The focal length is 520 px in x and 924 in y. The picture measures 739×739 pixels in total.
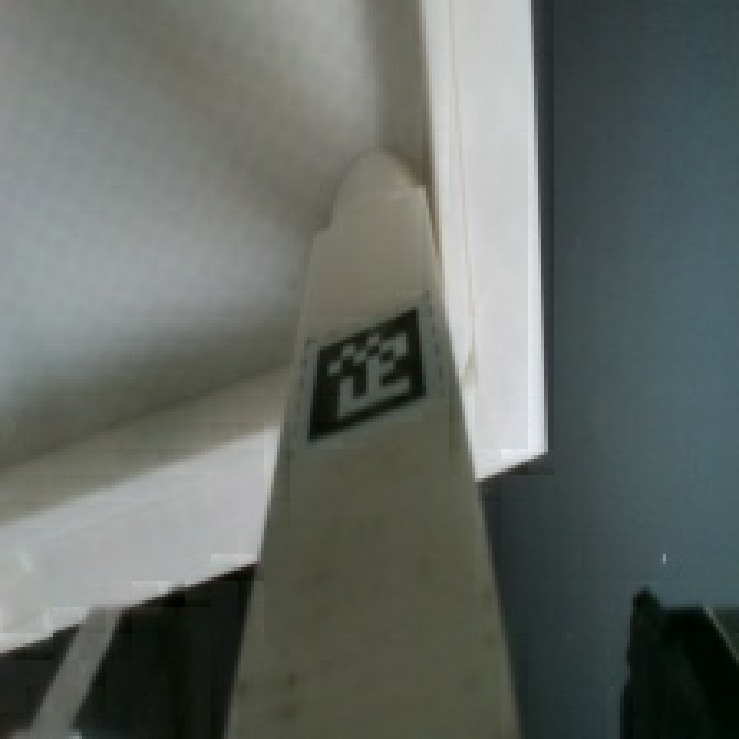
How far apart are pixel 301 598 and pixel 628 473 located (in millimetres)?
178

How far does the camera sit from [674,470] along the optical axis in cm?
21.1

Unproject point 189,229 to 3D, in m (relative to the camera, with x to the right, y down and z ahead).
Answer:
(-0.062, -0.025, 0.176)

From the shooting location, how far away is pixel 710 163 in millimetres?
180

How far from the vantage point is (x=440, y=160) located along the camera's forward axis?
14.6 centimetres

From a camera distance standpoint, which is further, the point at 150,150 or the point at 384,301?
the point at 150,150

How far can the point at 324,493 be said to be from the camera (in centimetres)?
8.3

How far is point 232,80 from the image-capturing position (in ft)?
0.540

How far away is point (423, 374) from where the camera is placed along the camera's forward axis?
9.4 centimetres

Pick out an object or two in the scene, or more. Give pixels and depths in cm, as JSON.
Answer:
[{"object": "leg", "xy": [374, 529], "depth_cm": 7.5}]

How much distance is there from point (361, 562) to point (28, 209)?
0.156m

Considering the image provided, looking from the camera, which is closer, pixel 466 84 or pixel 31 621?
pixel 466 84

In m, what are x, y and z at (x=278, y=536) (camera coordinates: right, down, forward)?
(-0.015, 0.015, 0.080)

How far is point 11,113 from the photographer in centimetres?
16.4

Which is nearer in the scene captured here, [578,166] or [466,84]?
[466,84]

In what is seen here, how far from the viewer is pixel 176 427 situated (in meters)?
0.181

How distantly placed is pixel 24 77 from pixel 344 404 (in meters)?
0.134
